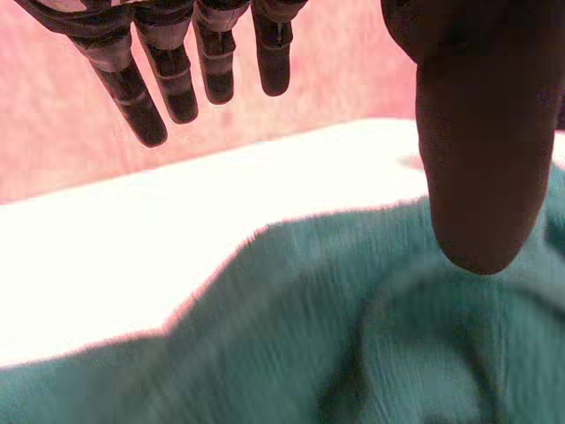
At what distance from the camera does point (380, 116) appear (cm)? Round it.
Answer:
Around 100 cm.
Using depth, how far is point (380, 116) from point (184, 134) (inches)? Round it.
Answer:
~23 in
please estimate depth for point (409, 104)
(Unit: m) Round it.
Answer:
1.05 m from the camera.
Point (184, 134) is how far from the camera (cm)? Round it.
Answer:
Depth: 70 cm.
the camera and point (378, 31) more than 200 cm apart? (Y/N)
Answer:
N
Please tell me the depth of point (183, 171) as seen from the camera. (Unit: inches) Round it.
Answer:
It's 25 in away.
